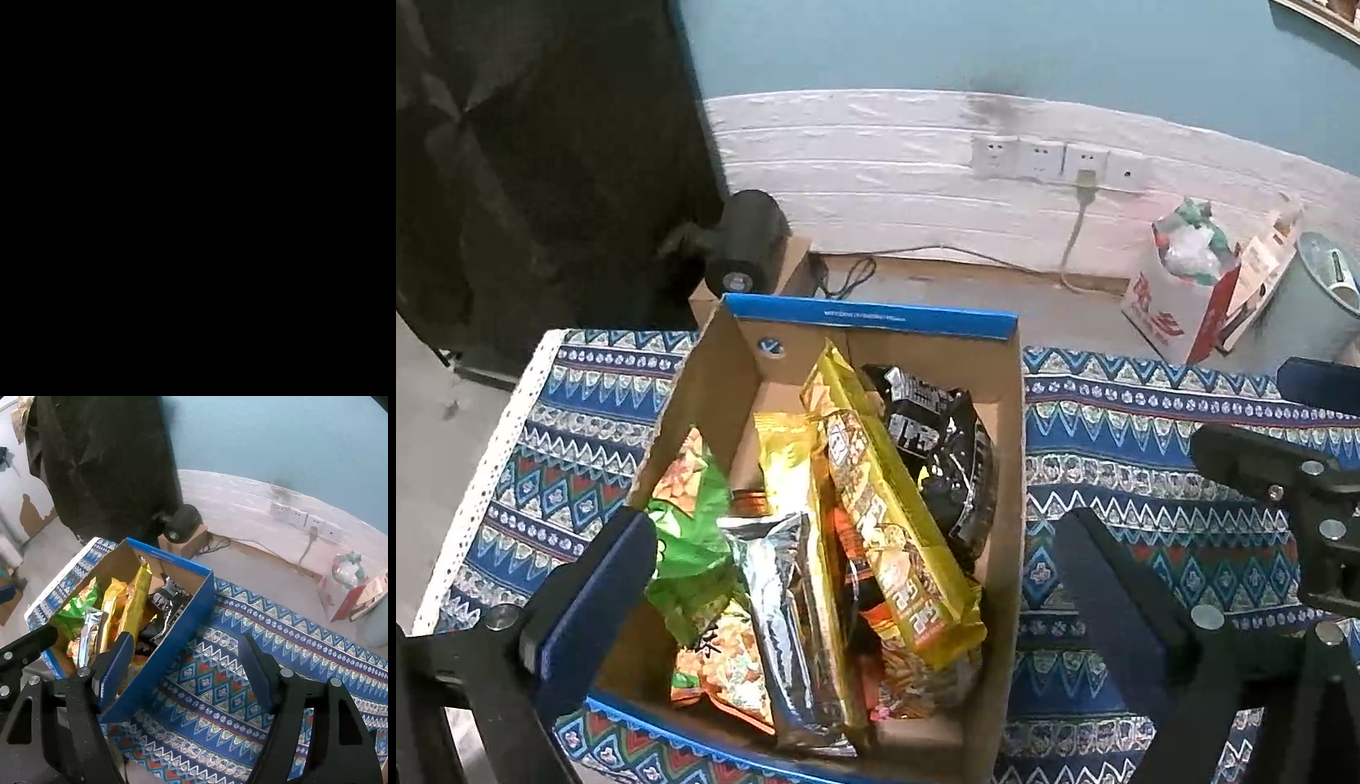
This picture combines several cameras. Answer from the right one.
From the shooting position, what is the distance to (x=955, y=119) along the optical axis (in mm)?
773

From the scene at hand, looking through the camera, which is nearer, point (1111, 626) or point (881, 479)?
point (1111, 626)

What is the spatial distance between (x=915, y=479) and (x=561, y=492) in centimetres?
32.8

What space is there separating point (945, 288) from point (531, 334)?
2.605 ft

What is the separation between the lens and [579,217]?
22.27 inches

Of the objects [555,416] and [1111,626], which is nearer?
[1111,626]

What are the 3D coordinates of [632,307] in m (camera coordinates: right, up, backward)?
(-0.398, 0.135, -0.739)

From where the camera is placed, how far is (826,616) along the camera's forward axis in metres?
0.256

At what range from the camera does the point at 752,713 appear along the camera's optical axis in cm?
24.1

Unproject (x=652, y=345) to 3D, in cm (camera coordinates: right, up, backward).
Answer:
(-23.1, 4.6, -47.7)

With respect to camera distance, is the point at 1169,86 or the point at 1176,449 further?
the point at 1169,86

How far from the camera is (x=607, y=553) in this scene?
0.084 metres

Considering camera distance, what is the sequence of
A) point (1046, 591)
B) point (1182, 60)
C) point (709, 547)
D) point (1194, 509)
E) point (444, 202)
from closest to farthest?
point (709, 547), point (1046, 591), point (1194, 509), point (444, 202), point (1182, 60)

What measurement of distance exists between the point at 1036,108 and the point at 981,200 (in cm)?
22.0

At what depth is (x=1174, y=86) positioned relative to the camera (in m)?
0.620

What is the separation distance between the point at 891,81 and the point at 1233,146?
644mm

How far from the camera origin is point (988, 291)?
1022 millimetres

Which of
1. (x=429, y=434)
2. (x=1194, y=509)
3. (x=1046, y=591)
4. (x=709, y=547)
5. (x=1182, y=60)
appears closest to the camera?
(x=709, y=547)

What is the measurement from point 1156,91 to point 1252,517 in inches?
27.27

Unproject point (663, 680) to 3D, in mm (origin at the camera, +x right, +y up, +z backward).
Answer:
(-139, -196, -274)

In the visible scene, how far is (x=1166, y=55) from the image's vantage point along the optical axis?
0.582 m

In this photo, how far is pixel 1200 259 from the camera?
71.8 centimetres

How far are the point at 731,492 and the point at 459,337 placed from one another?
2.847 feet
